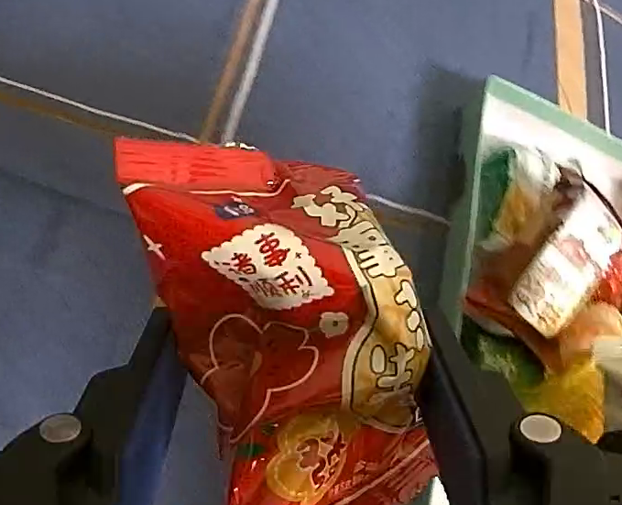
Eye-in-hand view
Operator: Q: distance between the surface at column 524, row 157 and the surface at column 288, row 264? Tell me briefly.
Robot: Roughly 21.0 centimeters in a straight line.
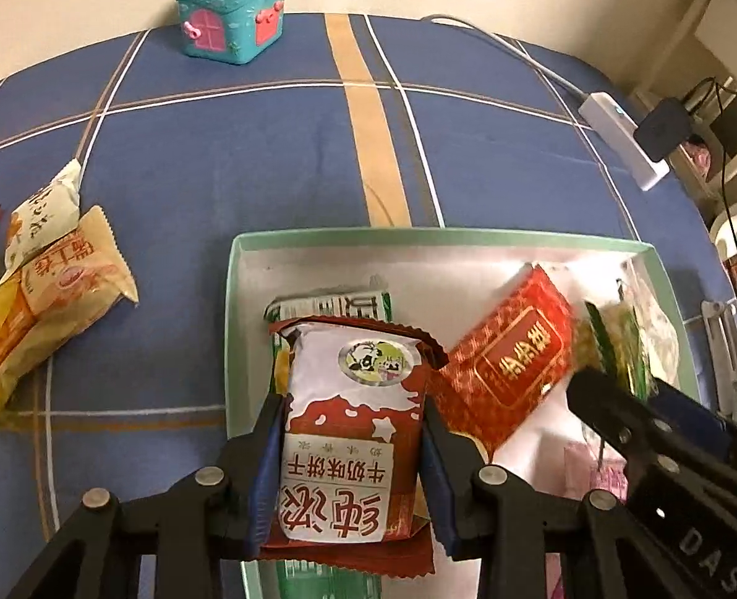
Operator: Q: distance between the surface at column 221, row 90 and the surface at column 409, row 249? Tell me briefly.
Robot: Roughly 19.5 centimeters in a straight line.
